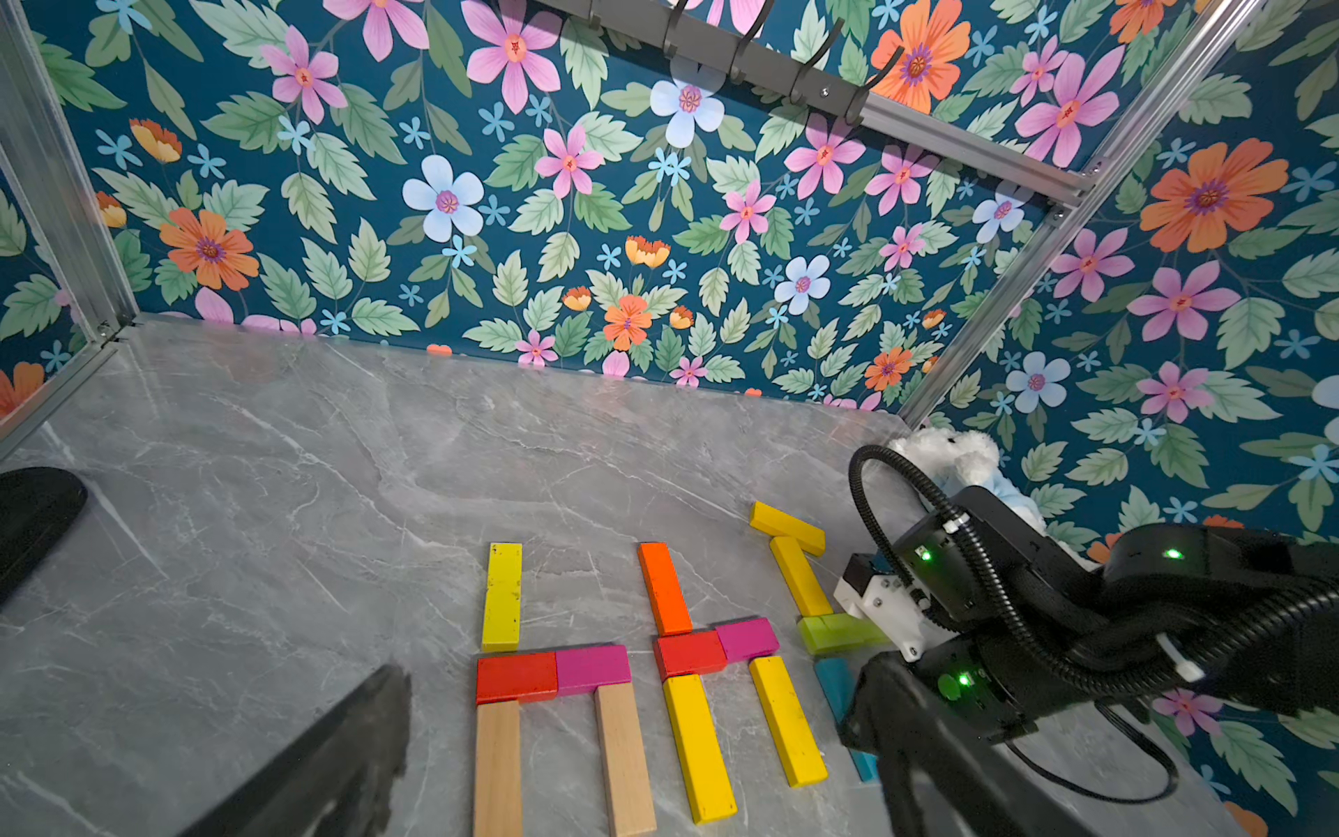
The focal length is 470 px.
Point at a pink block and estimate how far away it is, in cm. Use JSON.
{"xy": [588, 667], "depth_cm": 38.1}
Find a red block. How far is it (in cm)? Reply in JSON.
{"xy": [513, 678], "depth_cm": 35.7}
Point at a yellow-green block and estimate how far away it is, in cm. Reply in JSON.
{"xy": [797, 748], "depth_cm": 38.3}
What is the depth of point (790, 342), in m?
0.75
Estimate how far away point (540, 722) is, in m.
0.35
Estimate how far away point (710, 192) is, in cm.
58.0
